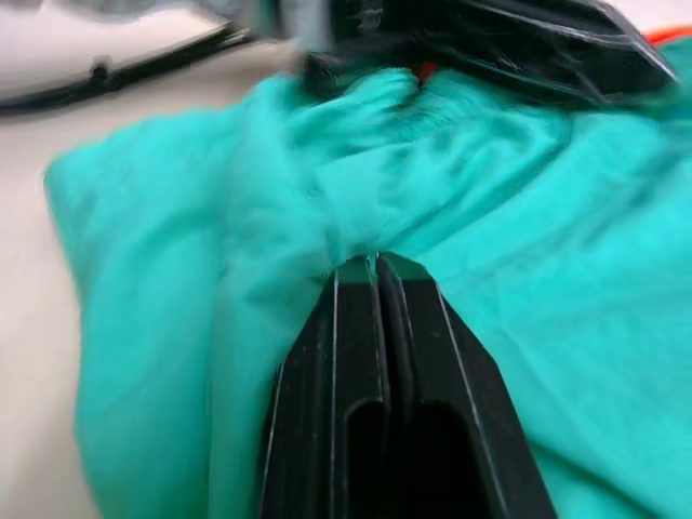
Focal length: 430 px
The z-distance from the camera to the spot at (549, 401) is 76 mm.
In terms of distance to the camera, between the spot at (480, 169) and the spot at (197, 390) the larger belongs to the spot at (480, 169).
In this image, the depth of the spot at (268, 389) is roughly 68 mm.
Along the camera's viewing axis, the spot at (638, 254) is 98 mm out.
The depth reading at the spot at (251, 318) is 77 mm.
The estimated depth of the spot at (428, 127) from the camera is 126 mm.
